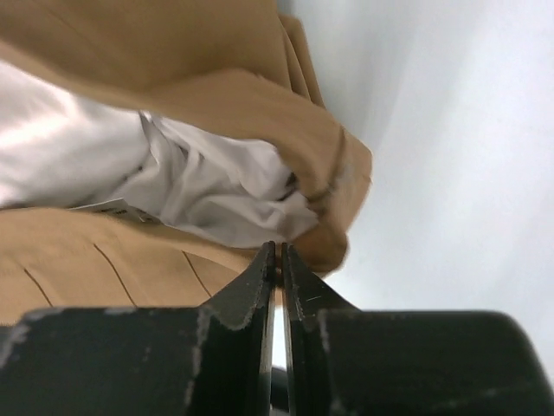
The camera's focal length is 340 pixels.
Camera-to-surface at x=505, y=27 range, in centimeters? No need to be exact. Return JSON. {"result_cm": 19}
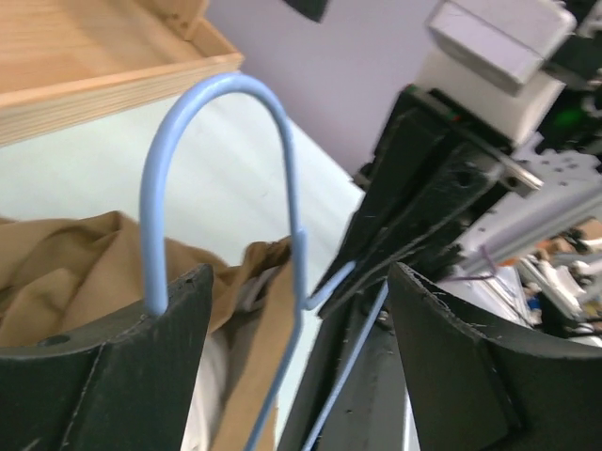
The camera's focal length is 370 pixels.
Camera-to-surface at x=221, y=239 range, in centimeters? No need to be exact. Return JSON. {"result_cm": 45}
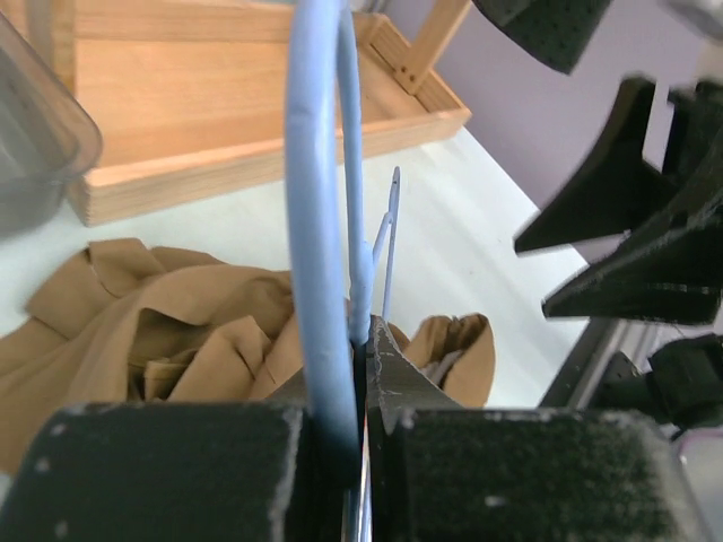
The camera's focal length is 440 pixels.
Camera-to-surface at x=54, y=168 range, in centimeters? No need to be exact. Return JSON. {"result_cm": 31}
